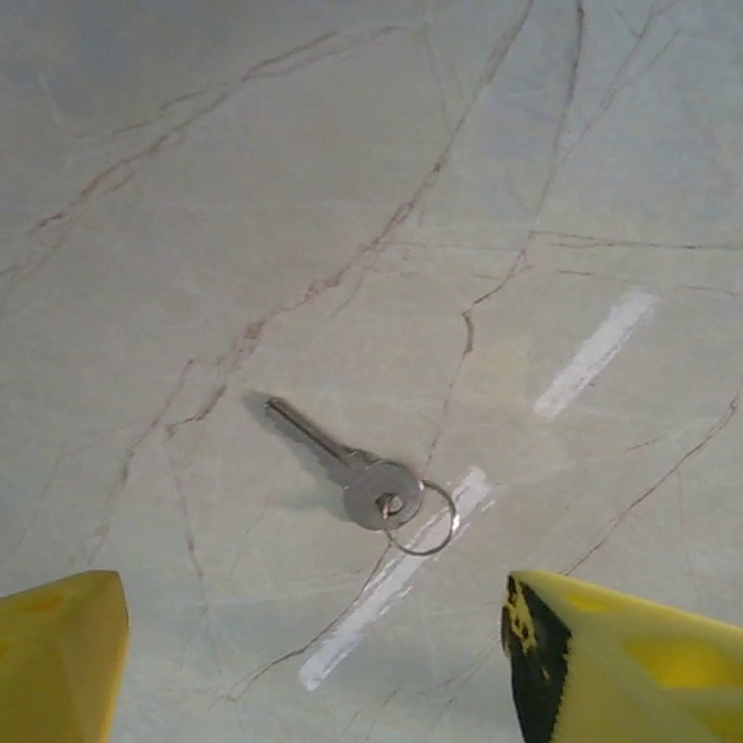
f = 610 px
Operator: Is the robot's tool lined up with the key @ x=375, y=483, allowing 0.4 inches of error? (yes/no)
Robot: no
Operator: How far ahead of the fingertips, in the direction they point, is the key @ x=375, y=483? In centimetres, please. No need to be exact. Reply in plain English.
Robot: The gripper's remaining advance to be level with the key @ x=375, y=483 is 5 centimetres.
